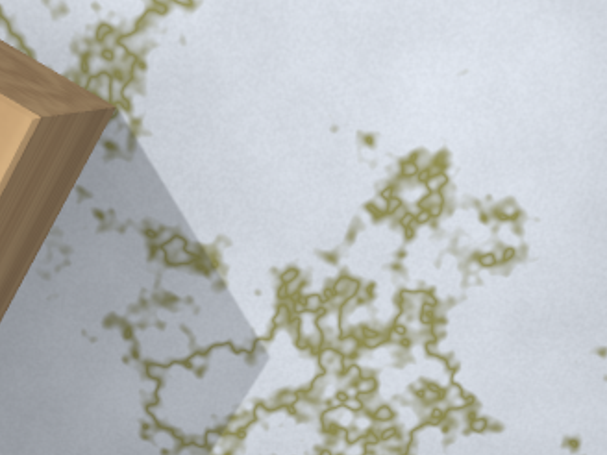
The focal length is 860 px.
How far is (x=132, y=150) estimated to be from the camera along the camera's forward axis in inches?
5.95

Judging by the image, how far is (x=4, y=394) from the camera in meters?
0.157

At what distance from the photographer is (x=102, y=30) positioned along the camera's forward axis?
0.485 feet

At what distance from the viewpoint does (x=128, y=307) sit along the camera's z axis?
6.12 inches

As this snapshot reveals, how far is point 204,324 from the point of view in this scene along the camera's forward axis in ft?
0.515

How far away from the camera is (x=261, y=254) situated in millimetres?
156

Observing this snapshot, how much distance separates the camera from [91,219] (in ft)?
0.500

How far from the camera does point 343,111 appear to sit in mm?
153
